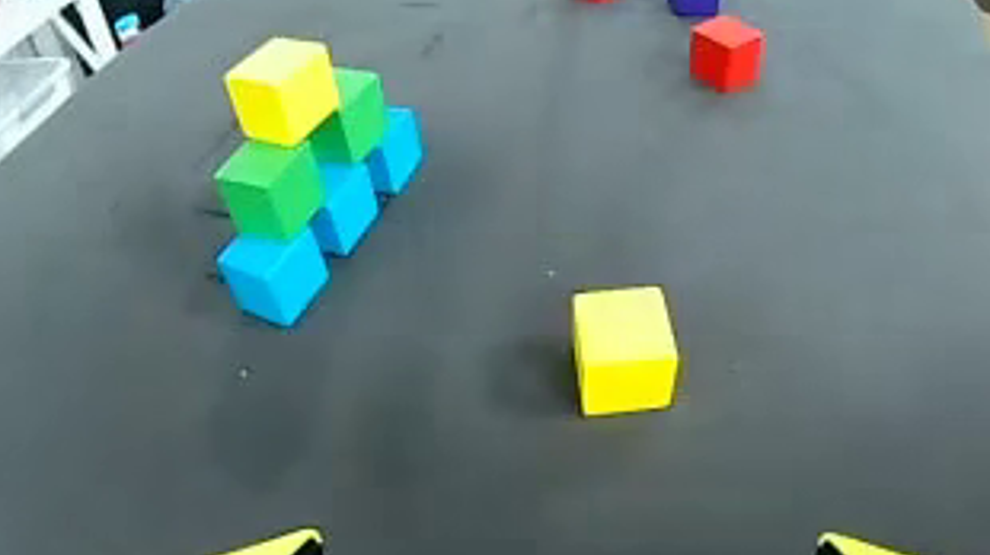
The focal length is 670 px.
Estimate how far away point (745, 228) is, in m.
0.288
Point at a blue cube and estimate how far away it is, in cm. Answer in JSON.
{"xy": [269, 275], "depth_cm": 23.8}
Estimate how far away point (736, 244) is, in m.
0.282
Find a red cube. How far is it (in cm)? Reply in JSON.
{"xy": [723, 43], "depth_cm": 34.2}
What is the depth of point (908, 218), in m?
0.292
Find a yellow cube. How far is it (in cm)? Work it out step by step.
Location: (624, 346)
Edges: (620, 292), (632, 409)
Size in the image = √((632 − 620)² + (409 − 292)²) = 118 px
Actual size ≈ 3.9 cm
Distance from the camera = focal length × actual size ÷ size in the image = 670 × 3.9 ÷ 118 = 22.1 cm
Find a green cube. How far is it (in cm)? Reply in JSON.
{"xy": [269, 186], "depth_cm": 22.7}
